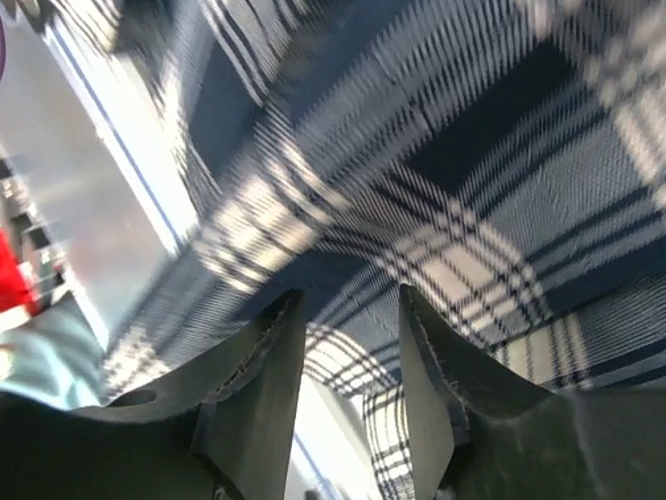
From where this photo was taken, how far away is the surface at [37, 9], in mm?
Its depth is about 396 mm.
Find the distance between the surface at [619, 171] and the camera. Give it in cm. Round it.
The camera is 12 cm from the surface at [619, 171].
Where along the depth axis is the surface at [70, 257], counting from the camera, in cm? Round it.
It's about 70 cm away.
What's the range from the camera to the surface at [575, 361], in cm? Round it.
The depth is 15 cm.
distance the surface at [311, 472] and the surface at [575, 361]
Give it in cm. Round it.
About 28 cm apart.
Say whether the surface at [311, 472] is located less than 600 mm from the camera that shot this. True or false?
True.
